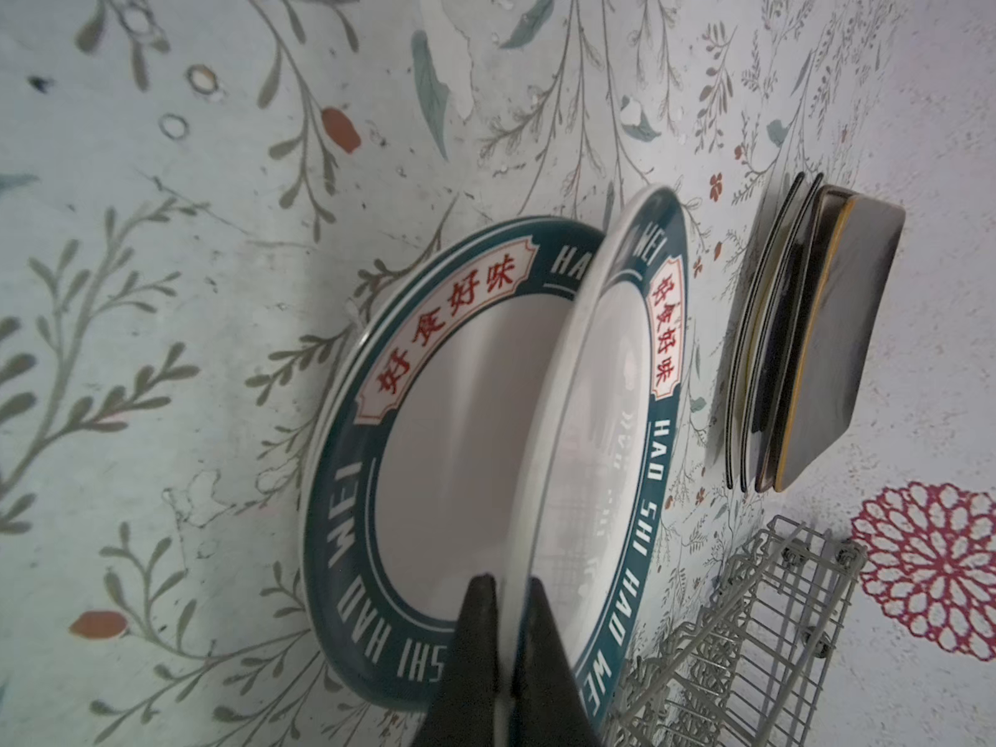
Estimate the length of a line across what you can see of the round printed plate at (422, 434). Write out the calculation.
True span ≈ 13.7 cm
Edges: (351, 687), (492, 227)
Span in the image = √((492 − 351)² + (687 − 227)²) = 481 px
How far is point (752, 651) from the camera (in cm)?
58.9
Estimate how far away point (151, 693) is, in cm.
11.6
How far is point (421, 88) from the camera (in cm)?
12.7
